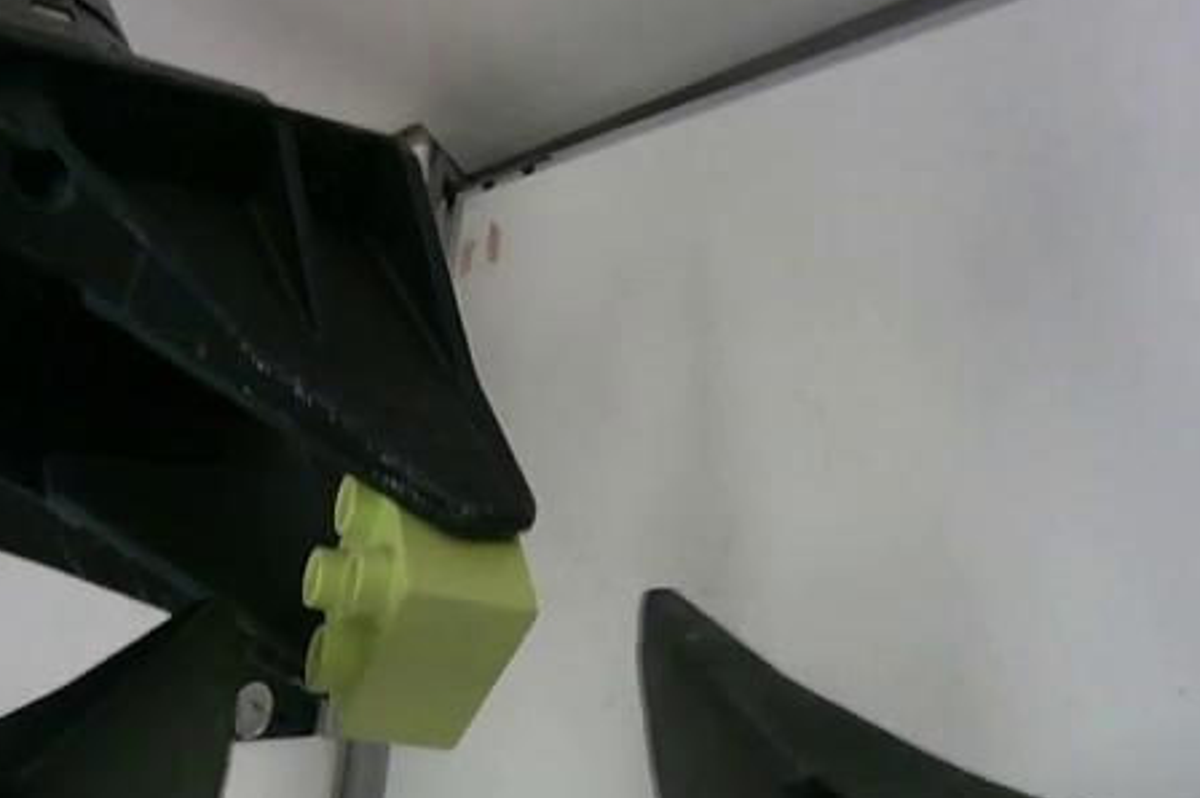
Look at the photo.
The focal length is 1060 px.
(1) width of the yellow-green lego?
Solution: The yellow-green lego is roughly 30 mm across.
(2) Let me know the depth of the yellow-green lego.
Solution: Along the camera's viewing axis, the yellow-green lego is 139 mm out.
